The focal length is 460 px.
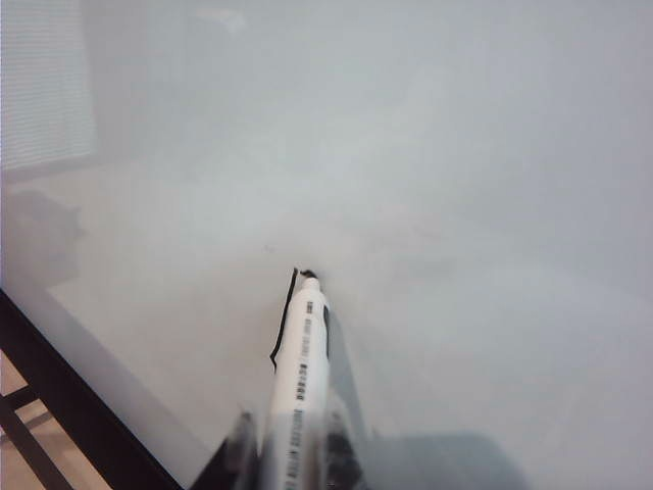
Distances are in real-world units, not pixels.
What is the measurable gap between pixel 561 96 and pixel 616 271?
46 millimetres

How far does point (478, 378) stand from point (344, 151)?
3.50 inches

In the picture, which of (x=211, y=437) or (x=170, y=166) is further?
(x=211, y=437)

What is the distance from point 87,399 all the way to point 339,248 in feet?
1.294

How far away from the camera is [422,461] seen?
18.2cm

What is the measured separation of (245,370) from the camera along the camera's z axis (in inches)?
9.79

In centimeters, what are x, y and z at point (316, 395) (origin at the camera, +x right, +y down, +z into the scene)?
(-0.4, 3.6, 11.2)

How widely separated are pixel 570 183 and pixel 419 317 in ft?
0.220

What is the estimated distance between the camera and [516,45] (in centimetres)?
11.8

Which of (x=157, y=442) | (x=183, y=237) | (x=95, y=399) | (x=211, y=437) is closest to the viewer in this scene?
(x=183, y=237)

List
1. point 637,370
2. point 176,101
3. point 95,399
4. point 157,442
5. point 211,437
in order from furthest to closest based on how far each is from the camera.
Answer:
point 95,399 > point 157,442 > point 211,437 > point 176,101 > point 637,370

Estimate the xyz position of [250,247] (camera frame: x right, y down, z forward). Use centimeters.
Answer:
(-3.8, 0.2, 21.4)

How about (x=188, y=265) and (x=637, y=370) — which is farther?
(x=188, y=265)

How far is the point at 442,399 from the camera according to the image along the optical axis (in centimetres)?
16.6

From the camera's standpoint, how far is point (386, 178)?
6.09 inches

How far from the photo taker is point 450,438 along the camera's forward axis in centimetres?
16.9

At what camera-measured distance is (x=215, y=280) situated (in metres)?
0.242

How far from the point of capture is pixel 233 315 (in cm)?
24.1

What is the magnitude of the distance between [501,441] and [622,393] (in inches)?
1.77

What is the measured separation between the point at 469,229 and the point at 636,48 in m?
0.060

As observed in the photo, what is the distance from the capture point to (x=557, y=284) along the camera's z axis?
0.128m

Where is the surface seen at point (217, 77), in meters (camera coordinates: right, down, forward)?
(-0.048, -0.070, 0.196)

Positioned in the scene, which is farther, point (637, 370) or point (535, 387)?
point (535, 387)
